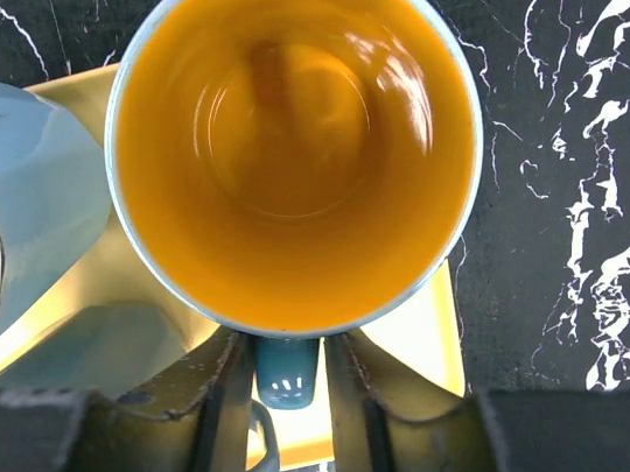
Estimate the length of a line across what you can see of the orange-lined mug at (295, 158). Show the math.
Physical size ≈ 7.9 cm
Edge pixels: (106, 158), (481, 158)
Size in the image = 481 − 106 = 375 px
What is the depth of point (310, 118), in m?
0.15
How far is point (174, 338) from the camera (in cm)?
21.7
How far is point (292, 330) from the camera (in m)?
0.10
